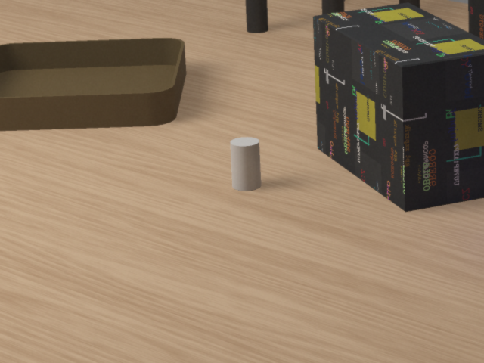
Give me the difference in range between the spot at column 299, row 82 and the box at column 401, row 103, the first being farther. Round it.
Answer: 0.3 m
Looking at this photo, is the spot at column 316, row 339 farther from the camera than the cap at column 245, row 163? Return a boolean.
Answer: False
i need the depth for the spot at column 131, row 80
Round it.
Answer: 1.3 m
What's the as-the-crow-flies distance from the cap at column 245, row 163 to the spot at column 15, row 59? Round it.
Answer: 0.3 m
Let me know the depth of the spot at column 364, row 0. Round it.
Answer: 1.5 m
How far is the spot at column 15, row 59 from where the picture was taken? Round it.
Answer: 1.4 m
